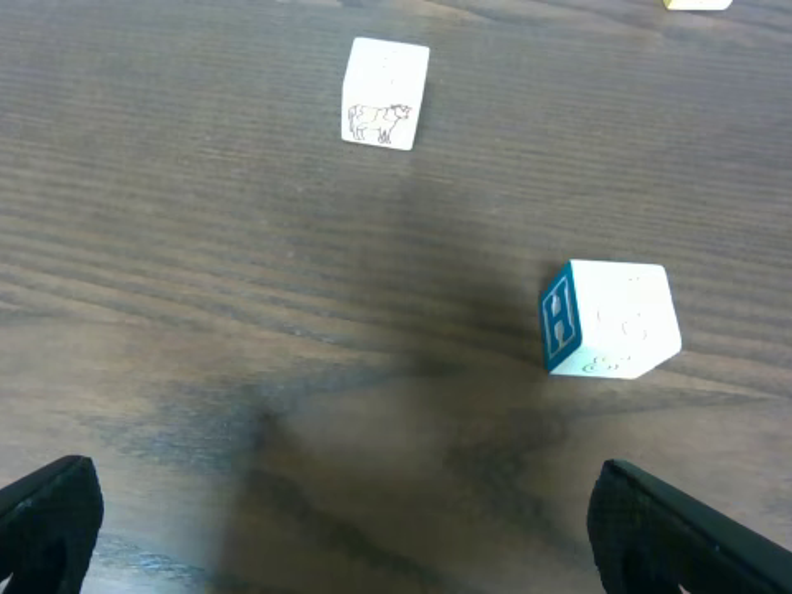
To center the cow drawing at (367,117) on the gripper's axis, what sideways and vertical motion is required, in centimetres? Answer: It's 1.1 cm right and 4.3 cm up.
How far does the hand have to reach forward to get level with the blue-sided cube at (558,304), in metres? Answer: Roughly 0.089 m.
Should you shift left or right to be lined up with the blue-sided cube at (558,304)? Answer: I'd say right.
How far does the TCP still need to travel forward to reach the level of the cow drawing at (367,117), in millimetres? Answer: Still 153 mm.
